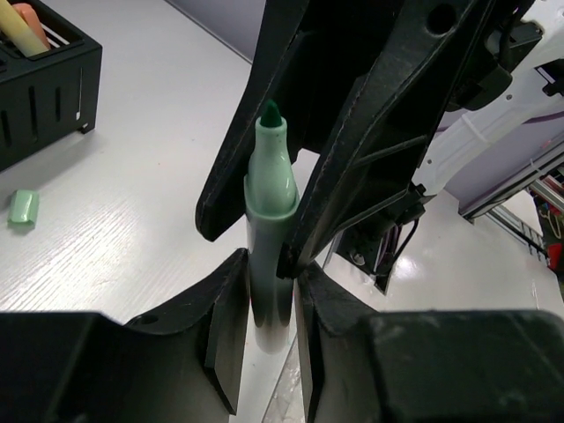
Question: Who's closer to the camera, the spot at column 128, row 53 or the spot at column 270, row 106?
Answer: Closer: the spot at column 270, row 106

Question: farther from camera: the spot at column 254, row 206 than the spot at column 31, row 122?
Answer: Nope.

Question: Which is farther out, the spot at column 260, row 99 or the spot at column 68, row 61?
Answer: The spot at column 68, row 61 is farther.

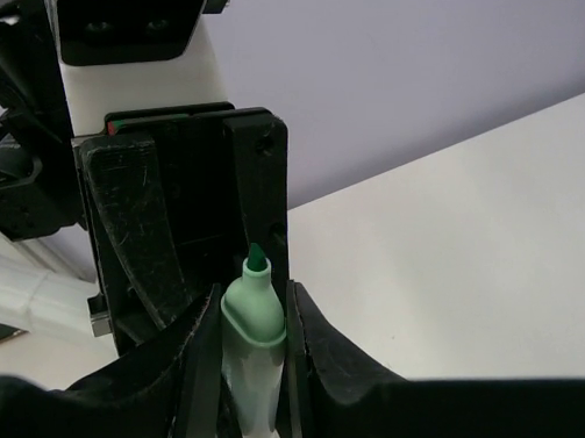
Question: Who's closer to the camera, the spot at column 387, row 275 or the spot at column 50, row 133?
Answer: Closer: the spot at column 50, row 133

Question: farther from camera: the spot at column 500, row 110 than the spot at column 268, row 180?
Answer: Yep.

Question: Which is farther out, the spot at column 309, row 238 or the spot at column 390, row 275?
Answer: The spot at column 309, row 238 is farther.

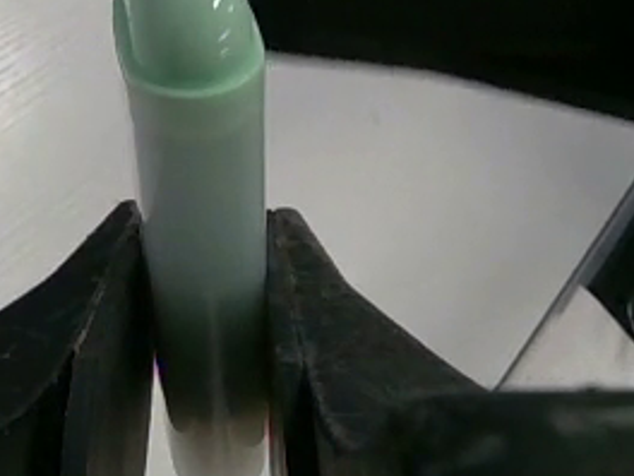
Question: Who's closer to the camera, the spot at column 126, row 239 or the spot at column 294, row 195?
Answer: Closer: the spot at column 126, row 239

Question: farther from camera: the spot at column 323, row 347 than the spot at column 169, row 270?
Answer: Nope.

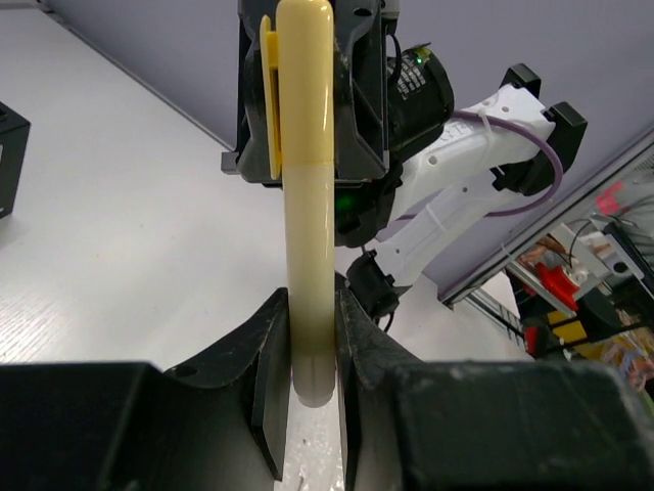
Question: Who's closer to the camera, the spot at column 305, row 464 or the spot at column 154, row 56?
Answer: Closer: the spot at column 305, row 464

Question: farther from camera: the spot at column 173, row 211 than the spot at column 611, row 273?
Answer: Nope.

